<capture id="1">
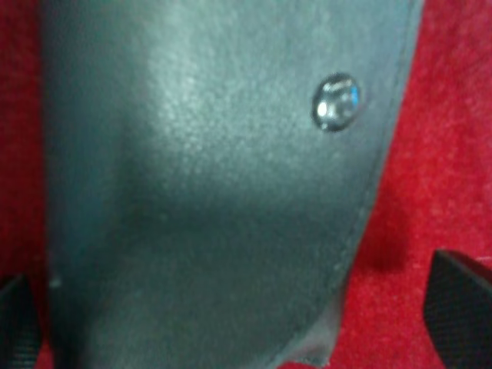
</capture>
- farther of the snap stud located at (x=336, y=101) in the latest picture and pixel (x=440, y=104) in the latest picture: pixel (x=440, y=104) in the latest picture
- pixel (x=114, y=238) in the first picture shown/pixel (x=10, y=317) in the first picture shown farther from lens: pixel (x=10, y=317) in the first picture shown
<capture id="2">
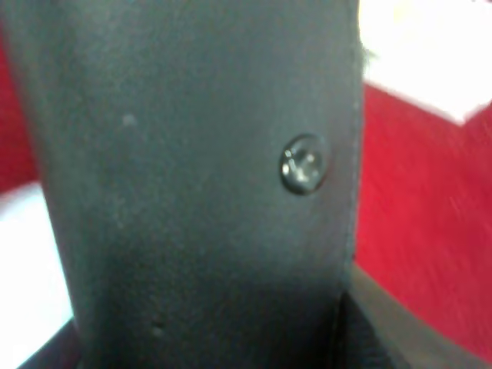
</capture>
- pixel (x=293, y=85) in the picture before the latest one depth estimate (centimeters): 7.7
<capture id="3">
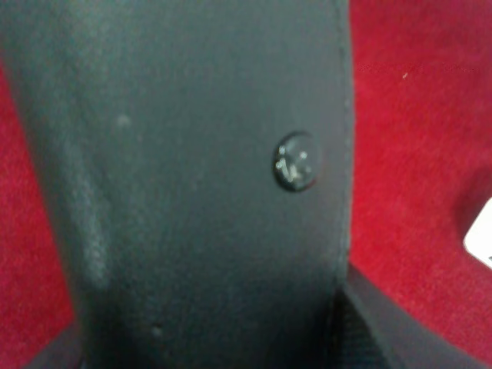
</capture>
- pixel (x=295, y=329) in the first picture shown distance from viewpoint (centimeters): 10.0
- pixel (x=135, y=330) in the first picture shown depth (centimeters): 8.6
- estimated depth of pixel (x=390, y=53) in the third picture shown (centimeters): 31.9
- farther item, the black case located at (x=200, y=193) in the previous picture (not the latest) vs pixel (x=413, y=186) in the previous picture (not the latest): pixel (x=413, y=186) in the previous picture (not the latest)
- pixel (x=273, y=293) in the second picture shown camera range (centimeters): 8.8
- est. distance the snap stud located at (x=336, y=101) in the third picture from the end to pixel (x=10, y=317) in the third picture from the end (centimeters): 8.1
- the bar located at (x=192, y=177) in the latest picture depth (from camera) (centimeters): 7.6
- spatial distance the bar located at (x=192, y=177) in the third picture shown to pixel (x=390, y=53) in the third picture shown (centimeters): 28.0
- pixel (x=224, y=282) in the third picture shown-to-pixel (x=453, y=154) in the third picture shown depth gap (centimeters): 21.8
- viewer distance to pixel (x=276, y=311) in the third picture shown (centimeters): 9.1
